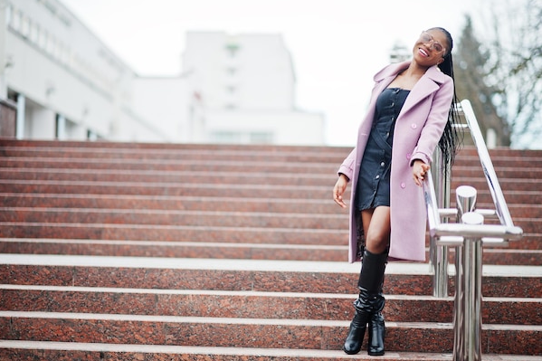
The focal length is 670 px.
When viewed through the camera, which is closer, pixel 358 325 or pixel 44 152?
pixel 358 325

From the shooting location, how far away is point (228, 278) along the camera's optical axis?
480 centimetres

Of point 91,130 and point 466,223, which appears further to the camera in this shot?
point 91,130

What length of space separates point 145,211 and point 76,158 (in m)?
2.52

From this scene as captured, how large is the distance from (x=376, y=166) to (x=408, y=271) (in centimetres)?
126

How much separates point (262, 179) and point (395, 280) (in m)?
3.80

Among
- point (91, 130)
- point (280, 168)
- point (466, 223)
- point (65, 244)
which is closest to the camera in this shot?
point (466, 223)

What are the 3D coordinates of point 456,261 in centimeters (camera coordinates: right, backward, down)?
(91, -330, 40)

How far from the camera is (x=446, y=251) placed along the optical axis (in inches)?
168

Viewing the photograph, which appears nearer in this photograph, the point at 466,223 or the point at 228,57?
the point at 466,223

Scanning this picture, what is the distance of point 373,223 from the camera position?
3869 mm

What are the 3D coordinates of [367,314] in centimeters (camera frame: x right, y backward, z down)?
(57, -391, 78)

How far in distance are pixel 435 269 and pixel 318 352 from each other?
1.04 meters

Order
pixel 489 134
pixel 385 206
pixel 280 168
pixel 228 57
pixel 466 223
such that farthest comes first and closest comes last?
pixel 228 57 → pixel 489 134 → pixel 280 168 → pixel 385 206 → pixel 466 223

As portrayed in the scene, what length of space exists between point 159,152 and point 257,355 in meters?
5.98

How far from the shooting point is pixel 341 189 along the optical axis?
13.2ft

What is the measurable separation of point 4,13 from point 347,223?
10.4 metres

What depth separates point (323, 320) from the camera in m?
4.42

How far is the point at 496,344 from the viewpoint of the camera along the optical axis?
13.7ft

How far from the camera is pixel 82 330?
14.1ft

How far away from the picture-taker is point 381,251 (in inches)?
152

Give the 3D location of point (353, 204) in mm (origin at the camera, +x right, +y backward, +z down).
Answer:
(494, -4013, 141)

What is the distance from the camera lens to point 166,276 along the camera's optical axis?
4809 mm
